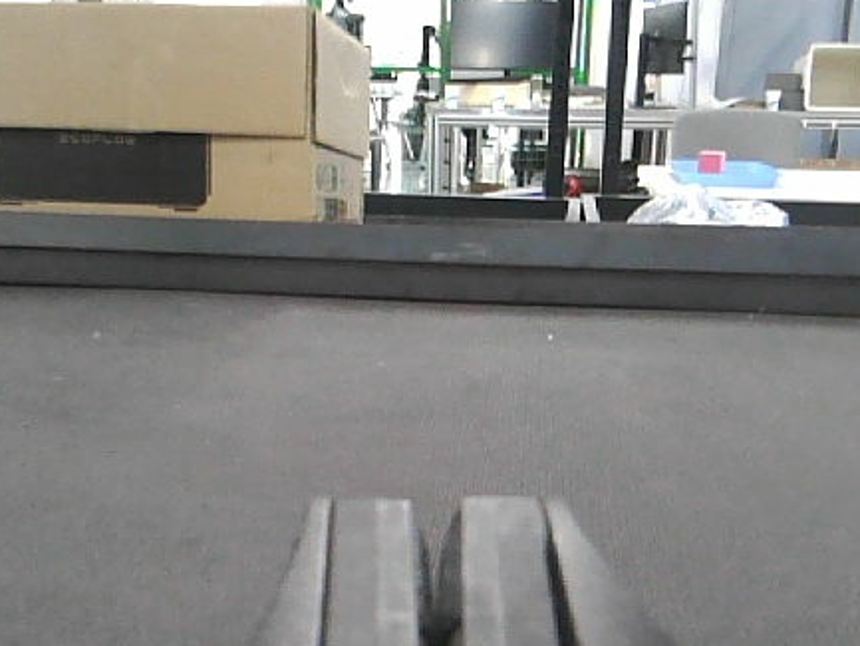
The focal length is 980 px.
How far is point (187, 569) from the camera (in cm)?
48.6
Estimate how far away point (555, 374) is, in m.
0.78
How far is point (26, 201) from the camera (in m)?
1.05
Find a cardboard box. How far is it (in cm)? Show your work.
Position in the image: (88, 106)
Opposite edges: (123, 212), (127, 5)
Span in the image = √((127 - 123)² + (212 - 5)²) = 207 px
Actual span ≈ 21.0 cm
Depth = focal length × actual span / span in the image = 980 × 21.0 / 207 = 99.4 cm
